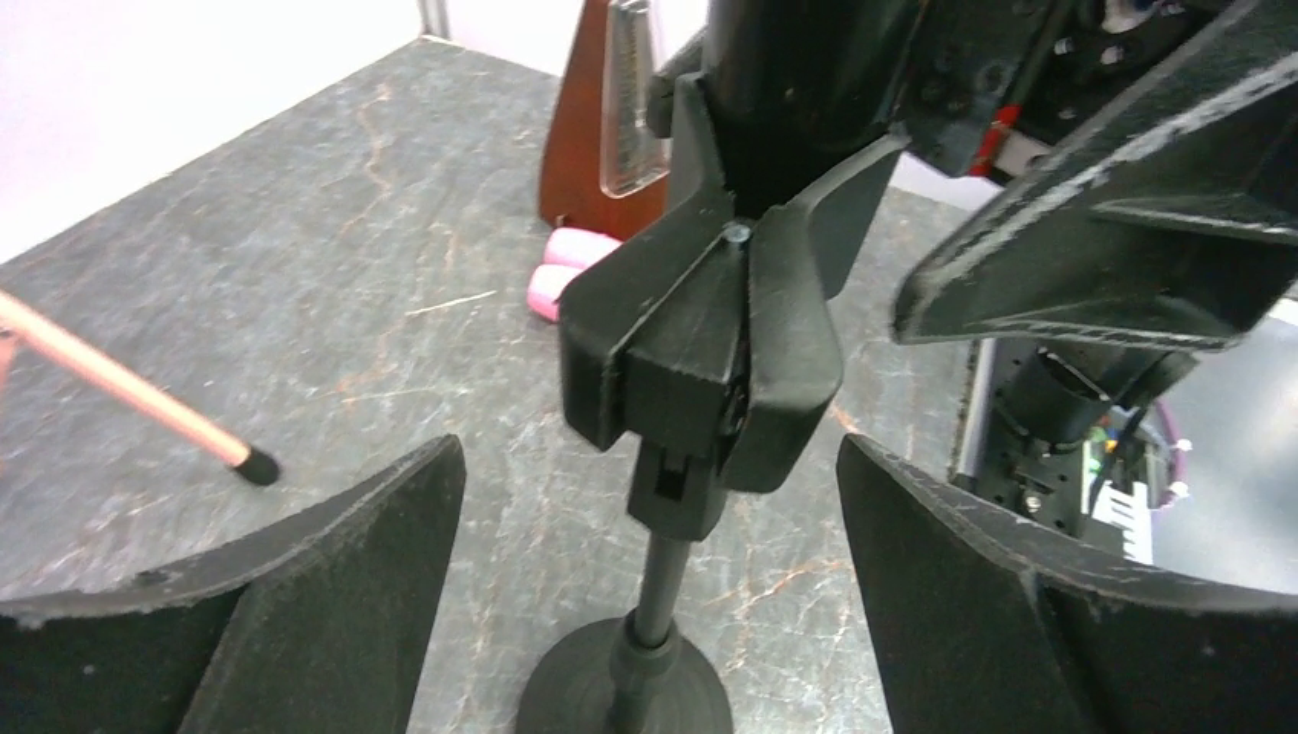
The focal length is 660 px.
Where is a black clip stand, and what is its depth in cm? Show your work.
Pixel: (700, 355)
Edge pixels: (564, 390), (793, 461)
Size in pixels = sqrt((793 - 564)**2 + (461 - 390)**2) = 240 px
Actual size ~ 3.4 cm
Depth = focal length * actual size / size in pixels = 660 * 3.4 / 240 = 9.3 cm
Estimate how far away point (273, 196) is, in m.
0.579
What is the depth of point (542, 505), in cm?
41.2
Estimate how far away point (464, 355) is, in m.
0.483
